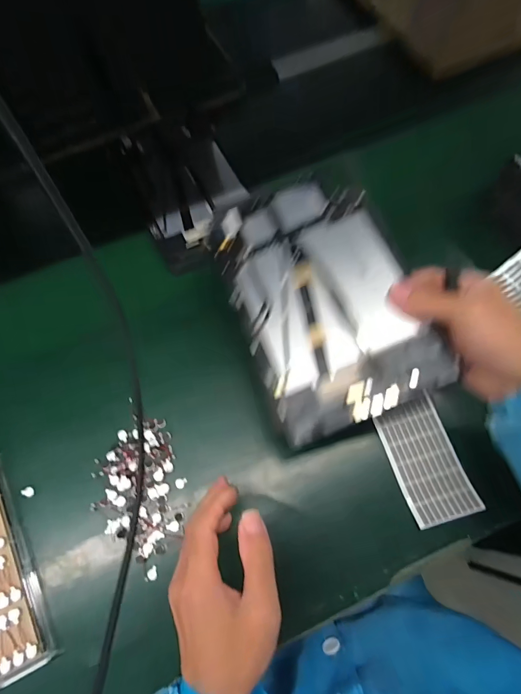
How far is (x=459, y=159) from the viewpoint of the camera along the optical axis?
649 mm

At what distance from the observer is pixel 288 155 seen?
0.656 meters

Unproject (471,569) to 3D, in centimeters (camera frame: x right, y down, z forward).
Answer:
(58.5, 62.2, 97.9)

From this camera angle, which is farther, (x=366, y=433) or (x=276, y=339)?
(x=366, y=433)

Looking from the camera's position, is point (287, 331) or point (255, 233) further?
point (255, 233)

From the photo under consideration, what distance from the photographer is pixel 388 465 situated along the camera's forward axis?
38.6 cm

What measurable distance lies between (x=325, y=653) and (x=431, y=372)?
31.5 centimetres

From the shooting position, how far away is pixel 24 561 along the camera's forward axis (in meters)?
0.332

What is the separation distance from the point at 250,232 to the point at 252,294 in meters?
0.068

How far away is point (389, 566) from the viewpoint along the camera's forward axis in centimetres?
34.3

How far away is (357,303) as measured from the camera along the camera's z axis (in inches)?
12.97

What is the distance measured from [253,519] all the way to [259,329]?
0.164 metres

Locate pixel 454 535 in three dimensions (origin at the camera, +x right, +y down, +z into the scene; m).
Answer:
(0.194, 0.191, 0.356)

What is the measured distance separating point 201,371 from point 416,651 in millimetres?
353

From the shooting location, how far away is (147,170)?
544mm

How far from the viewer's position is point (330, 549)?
0.354 m

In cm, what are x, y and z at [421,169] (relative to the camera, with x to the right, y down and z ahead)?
(28.0, -30.5, 68.1)

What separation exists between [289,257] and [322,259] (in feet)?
0.102

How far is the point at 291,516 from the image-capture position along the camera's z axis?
1.206 ft

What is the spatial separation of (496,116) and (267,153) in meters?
0.352
